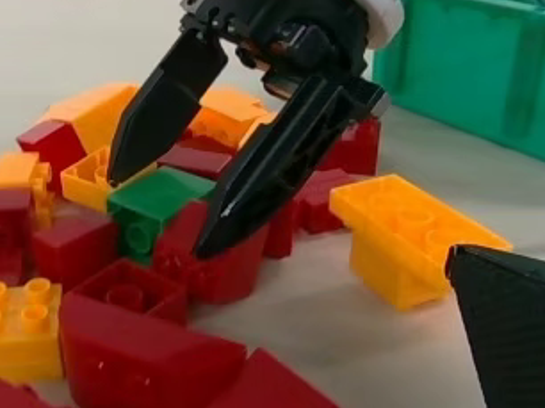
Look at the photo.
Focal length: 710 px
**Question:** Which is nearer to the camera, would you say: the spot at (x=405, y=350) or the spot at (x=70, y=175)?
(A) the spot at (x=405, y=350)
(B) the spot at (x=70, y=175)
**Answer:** A

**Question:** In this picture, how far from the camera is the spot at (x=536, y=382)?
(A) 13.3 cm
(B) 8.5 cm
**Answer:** B

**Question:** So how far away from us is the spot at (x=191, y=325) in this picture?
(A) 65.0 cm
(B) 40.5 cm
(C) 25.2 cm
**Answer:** C

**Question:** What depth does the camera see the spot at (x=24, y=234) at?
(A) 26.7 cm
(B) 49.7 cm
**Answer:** A

